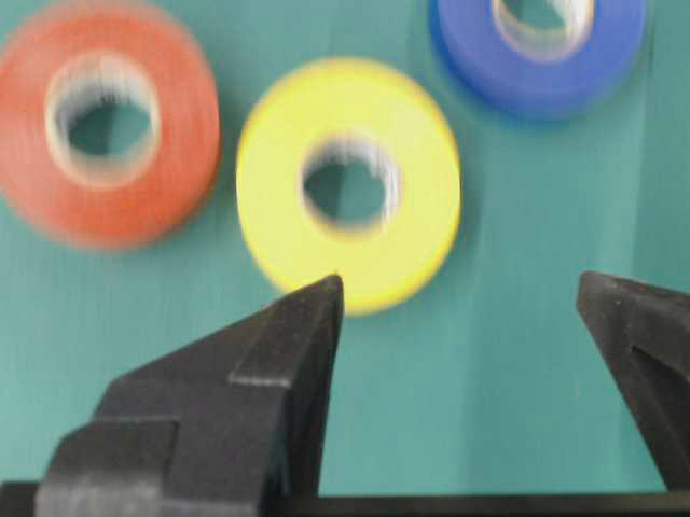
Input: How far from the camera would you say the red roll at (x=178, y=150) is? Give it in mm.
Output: 230 millimetres.
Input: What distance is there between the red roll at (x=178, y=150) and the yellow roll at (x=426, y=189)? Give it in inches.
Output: 3.3 inches.
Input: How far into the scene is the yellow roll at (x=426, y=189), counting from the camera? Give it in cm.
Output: 23.5 centimetres.
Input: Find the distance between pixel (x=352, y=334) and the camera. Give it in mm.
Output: 246 millimetres.
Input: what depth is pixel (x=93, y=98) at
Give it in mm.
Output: 245 millimetres.
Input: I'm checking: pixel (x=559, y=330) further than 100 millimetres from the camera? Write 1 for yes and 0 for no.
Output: 1
